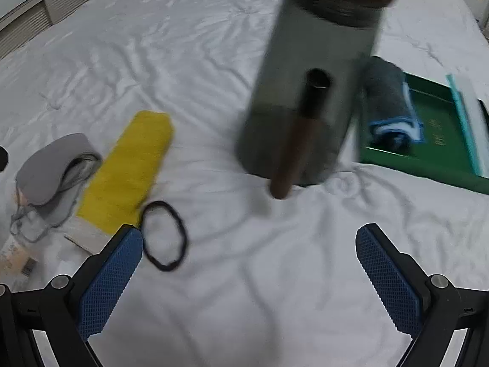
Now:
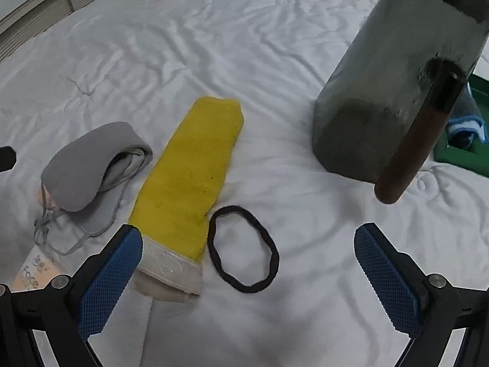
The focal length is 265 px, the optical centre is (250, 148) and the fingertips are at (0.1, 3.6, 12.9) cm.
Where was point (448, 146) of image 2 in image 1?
[369, 147]
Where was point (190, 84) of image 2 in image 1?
[138, 99]
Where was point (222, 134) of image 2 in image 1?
[154, 142]
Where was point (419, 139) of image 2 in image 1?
[295, 141]
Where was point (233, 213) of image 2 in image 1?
[159, 207]
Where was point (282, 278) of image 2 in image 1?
[192, 260]
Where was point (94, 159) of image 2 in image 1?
[55, 163]
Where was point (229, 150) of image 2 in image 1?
[160, 155]
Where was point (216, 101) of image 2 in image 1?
[152, 114]
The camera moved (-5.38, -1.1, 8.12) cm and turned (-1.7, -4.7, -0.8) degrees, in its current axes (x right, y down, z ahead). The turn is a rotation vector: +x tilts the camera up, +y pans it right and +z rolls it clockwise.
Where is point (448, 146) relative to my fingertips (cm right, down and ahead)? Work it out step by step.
Match in image 1: (369, 147)
Lens distortion: too large to triangulate
Depth ≈ 24.0 cm
Right of the camera ≈ 22.8 cm
Down from the camera ≈ -0.2 cm
From the fingertips = (right, down, depth) - fingertips = (22.8, -0.2, 24.0) - (0.1, 3.6, 12.9) = (22.7, -3.8, 11.1) cm
Would closing now pinch that exact spot? no
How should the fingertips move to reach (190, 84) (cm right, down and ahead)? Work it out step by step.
Match in image 1: (138, 99)
Lens distortion: too large to triangulate
Depth ≈ 33.2 cm
Right of the camera ≈ -7.8 cm
Down from the camera ≈ -8.4 cm
From the fingertips = (right, down, depth) - fingertips = (-7.8, -8.4, 33.2) - (0.1, 3.6, 12.9) = (-7.9, -12.0, 20.3) cm
Would closing now pinch that exact spot? no
